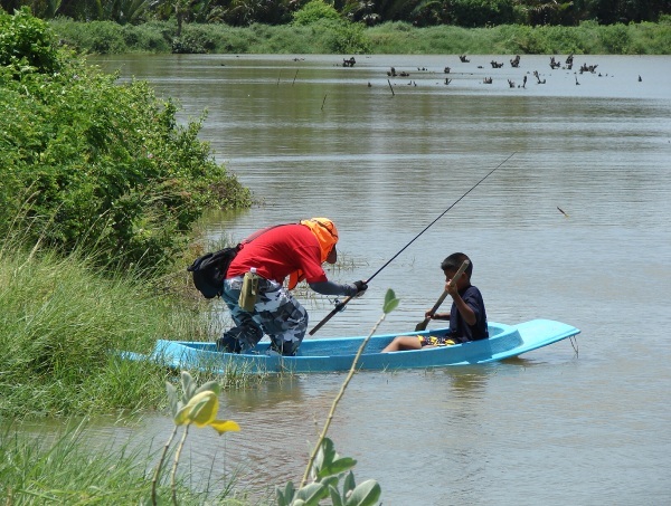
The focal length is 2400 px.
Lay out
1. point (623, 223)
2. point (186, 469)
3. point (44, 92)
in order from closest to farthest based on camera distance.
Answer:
1. point (186, 469)
2. point (44, 92)
3. point (623, 223)

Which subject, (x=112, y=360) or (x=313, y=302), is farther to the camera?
(x=313, y=302)

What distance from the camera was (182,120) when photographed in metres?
51.7

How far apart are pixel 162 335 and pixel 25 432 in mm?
4652

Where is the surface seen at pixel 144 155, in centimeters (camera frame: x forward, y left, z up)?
(2101, 167, 85)

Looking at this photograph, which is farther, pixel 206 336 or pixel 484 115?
pixel 484 115

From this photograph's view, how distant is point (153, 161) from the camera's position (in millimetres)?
20510

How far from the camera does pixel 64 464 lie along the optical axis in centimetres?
939

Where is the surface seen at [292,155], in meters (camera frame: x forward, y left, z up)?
(43.12, 0.77, 1.75)

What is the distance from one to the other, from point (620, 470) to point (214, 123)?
4125cm

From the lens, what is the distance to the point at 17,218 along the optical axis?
1579 centimetres

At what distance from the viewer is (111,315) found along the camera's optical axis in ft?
48.3

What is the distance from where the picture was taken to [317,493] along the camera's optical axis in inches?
207

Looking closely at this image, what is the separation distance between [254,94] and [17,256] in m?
60.0

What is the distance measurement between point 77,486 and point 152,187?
11.8 m

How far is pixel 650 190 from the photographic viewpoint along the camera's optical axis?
1353 inches

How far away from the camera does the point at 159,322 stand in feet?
54.1

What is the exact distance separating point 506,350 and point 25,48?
22.1 feet

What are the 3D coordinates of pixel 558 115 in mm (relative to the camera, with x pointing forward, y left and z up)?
(62273, -5779, 3563)

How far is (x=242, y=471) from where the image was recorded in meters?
12.2

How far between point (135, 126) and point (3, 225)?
507 cm

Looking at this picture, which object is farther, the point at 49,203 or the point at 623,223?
the point at 623,223

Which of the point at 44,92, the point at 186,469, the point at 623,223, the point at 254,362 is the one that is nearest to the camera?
the point at 186,469
